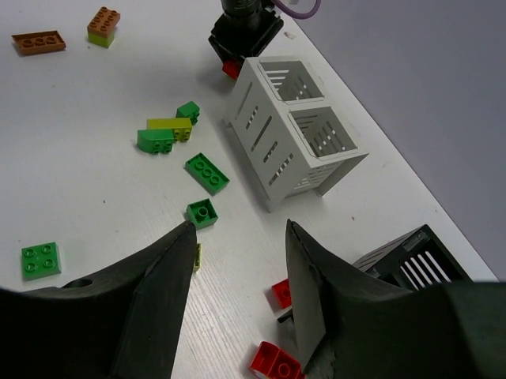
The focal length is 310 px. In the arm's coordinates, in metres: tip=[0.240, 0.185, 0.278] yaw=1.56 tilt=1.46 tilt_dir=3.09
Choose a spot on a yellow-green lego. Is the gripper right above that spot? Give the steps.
Yellow-green lego: pixel (182, 126)
Where the gripper would land: (171, 322)
Offset right in the image ≈ -0.028 m (as if seen from straight overhead; perspective puts the point's pixel right of the landing spot)
Offset up in the image ≈ 0.265 m
Image right, in the arm's axes = (cos(yaw), sin(yaw)) = (cos(1.56), sin(1.56)) = (0.011, 1.000)
Image up, in the arm's axes = (-sin(yaw), cos(yaw)) = (-1.000, 0.011)
Move = offset right × image right + offset up × image up = -0.028 × (0.011, 1.000) + 0.265 × (-1.000, 0.011) = (-0.265, -0.025) m
Target = tip + move = (0.240, 0.185) + (-0.265, -0.025) = (-0.025, 0.160) m
Length of the move = √((-0.265)² + (-0.025)²) = 0.266 m
Lined up (within 0.02 m)? 0.266 ≥ 0.02, so no
